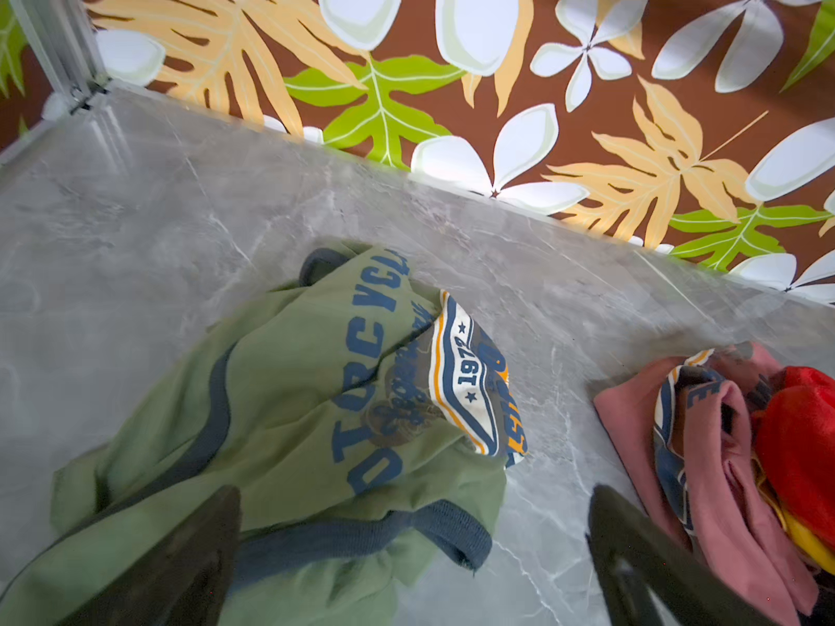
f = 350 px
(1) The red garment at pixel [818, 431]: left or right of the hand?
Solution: right
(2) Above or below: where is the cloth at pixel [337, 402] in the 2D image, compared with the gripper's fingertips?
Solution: above
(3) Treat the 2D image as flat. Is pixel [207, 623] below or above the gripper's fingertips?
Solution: below
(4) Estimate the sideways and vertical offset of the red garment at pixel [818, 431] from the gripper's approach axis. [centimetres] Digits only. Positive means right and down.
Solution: 24.1, 6.6
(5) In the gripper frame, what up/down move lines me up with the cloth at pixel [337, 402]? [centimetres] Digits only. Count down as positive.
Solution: 3.5
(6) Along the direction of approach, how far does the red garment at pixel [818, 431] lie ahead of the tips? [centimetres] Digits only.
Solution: 9.1
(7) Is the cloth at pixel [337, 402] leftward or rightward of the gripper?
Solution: left
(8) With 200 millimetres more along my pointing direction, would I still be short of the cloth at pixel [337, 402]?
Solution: no
